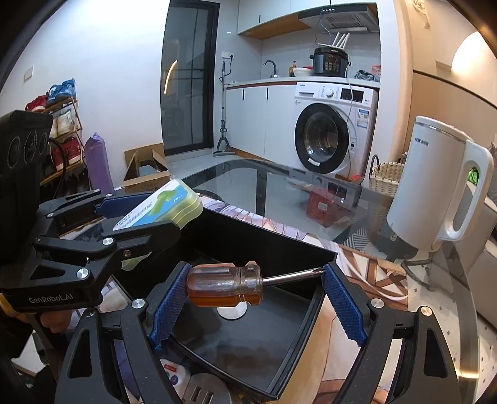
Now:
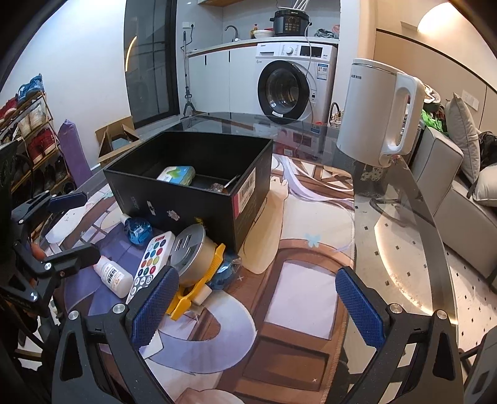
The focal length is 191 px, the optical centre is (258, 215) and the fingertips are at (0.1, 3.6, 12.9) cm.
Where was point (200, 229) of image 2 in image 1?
[224, 392]
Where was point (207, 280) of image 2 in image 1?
out of view
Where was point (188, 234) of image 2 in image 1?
[208, 389]
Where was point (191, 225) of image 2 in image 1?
[213, 375]
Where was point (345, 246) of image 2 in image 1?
[389, 382]
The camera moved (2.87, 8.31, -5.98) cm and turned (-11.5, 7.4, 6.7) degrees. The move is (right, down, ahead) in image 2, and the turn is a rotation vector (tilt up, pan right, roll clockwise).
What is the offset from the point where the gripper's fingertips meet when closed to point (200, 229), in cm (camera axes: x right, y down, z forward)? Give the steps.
Match in image 1: (224, 392)
Lens distortion: too large to triangulate
Estimated depth ≈ 15.2 cm
Right of the camera ≈ -4.8 cm
Down from the camera ≈ 1.1 cm
Offset = (right, down, depth) - fingertips = (-4.8, 1.1, 15.2) - (0.1, 3.6, 12.9) = (-4.9, -2.5, 2.3) cm
Between the fingers? no
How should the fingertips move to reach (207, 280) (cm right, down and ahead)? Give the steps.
Match in image 1: out of view, so can't triangulate
Estimated depth ≈ 14.2 cm
Right of the camera ≈ -4.1 cm
Down from the camera ≈ 5.2 cm
Offset = (right, down, depth) - fingertips = (-4.1, 5.2, 14.2) - (0.1, 3.6, 12.9) = (-4.2, 1.6, 1.3) cm
Between the fingers? no
